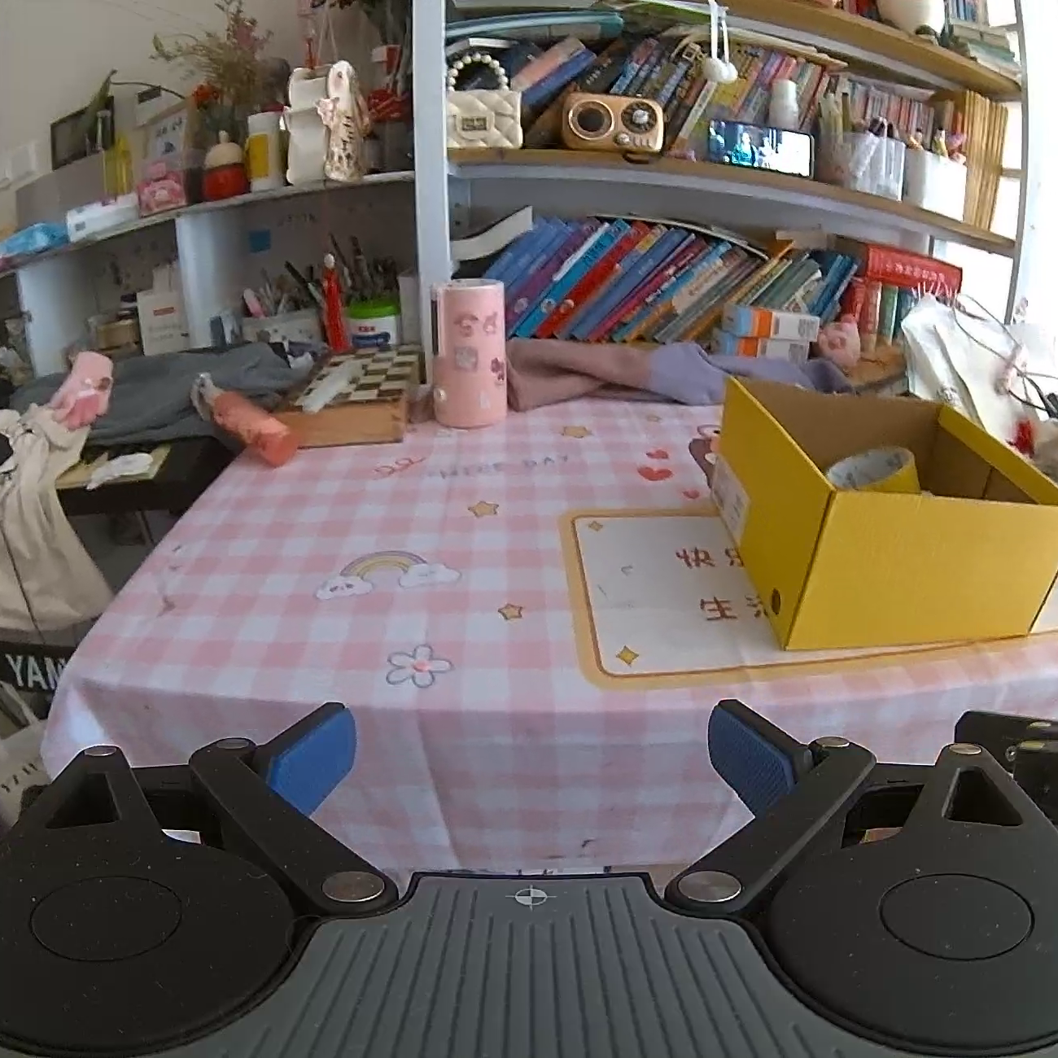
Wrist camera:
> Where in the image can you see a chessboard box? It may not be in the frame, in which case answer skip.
<357, 400>
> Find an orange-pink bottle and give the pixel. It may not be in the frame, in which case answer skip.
<251, 424>
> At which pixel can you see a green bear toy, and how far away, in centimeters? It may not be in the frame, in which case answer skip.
skip
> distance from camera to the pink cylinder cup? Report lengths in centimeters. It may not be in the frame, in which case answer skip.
63.4 cm
